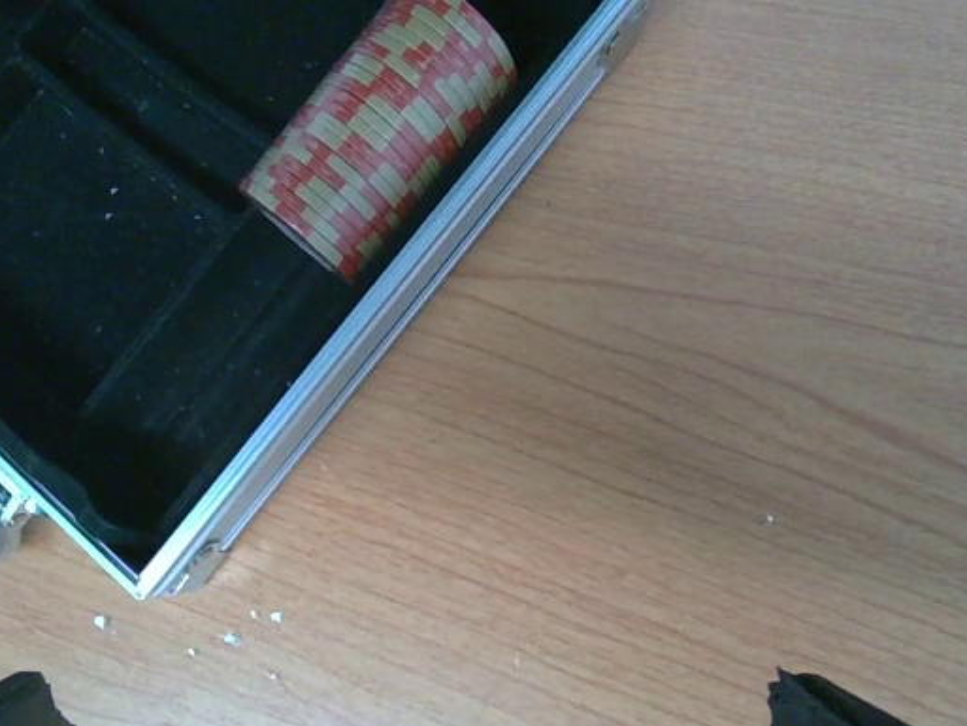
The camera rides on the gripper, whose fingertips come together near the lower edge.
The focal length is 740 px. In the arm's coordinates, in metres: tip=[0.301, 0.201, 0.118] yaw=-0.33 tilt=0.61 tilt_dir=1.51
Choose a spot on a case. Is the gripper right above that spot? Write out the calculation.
Case: at (31, 227)
Spot straight below the gripper: (488, 631)
Offset right in the image ≈ -0.141 m
Offset up in the image ≈ 0.121 m
Image right, in the arm's axes = (cos(yaw), sin(yaw)) = (cos(-0.33), sin(-0.33)) = (0.946, -0.324)
Image up, in the arm's axes = (-sin(yaw), cos(yaw)) = (0.324, 0.946)
Move = offset right * image right + offset up * image up = -0.141 * (0.946, -0.324) + 0.121 * (0.324, 0.946) = (-0.094, 0.160) m
Target = tip + move = (0.301, 0.201) + (-0.094, 0.160) = (0.207, 0.361) m
Length of the move = sqrt((-0.094)^2 + 0.160^2) = 0.186 m
Lined up (within 0.02 m)? 0.186 >= 0.02, so no
